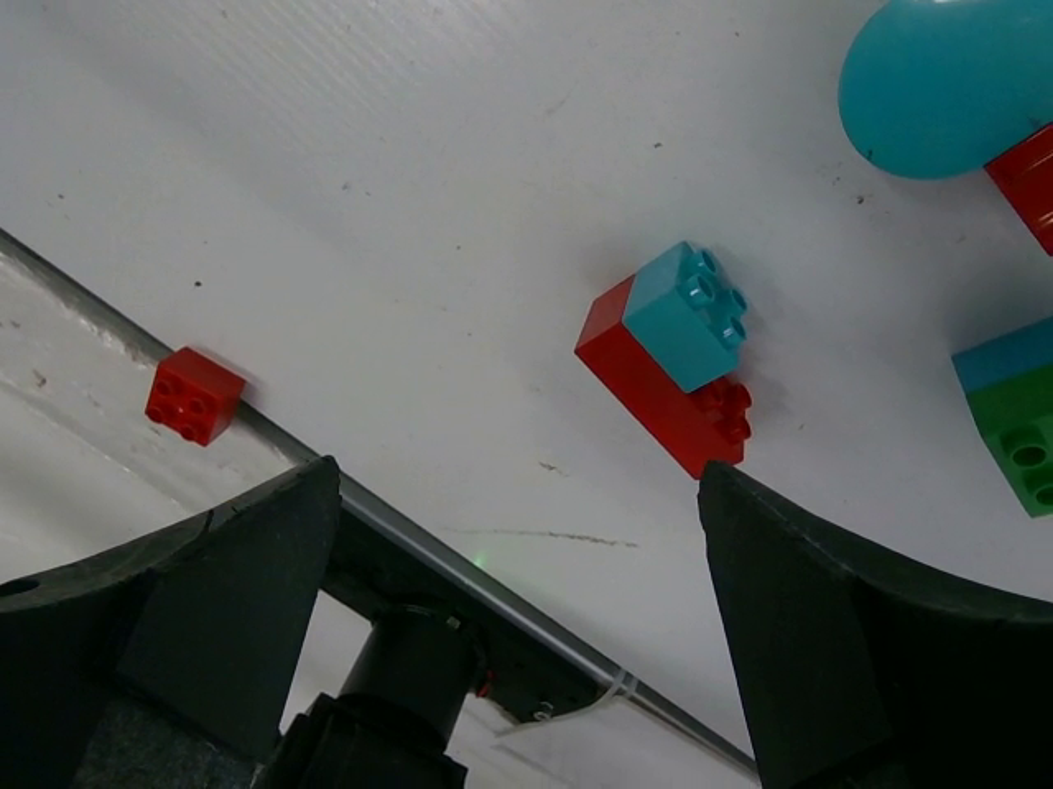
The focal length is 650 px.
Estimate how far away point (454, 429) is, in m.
0.280
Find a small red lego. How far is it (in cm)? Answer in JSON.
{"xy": [194, 395], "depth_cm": 28.4}
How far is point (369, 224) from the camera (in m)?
0.228
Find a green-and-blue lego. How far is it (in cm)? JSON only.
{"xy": [1017, 411], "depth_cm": 17.0}
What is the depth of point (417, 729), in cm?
31.3
